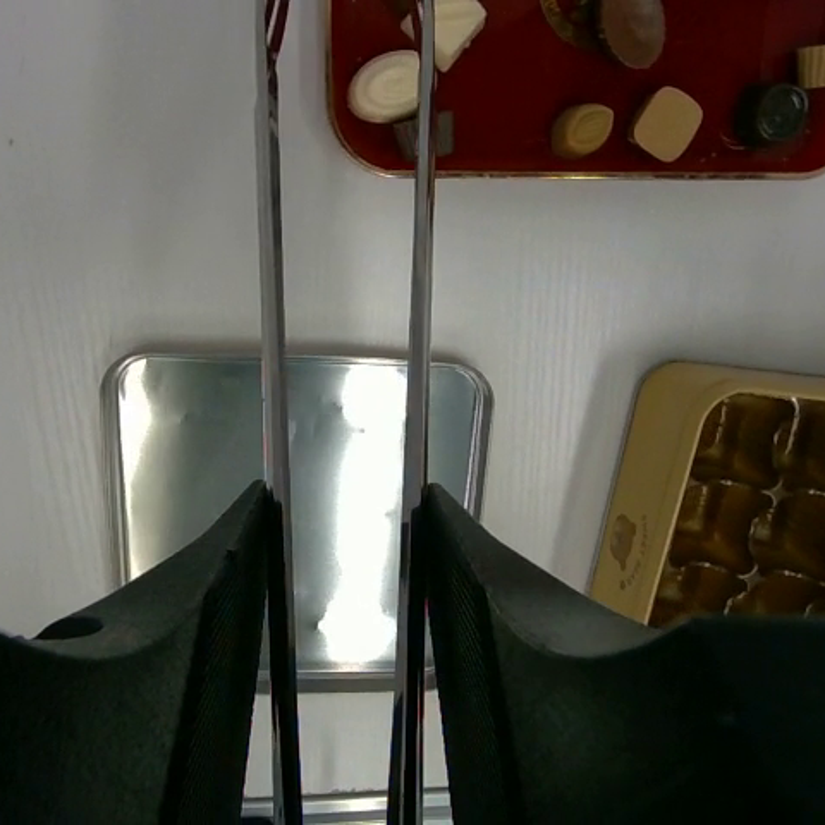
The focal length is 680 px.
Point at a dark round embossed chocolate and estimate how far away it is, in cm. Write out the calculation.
Location: (631, 24)
Opposite edges: (600, 34), (664, 34)
Size in the image = 664 − 600 = 64 px
Physical size ≈ 2.7 cm
Distance = focal length × physical size ÷ size in the image = 680 × 2.7 ÷ 64 = 28.7 cm
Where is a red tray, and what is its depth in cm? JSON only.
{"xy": [518, 76], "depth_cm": 29.4}
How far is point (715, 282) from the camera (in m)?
0.328
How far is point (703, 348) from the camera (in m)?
0.337
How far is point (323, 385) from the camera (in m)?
0.328
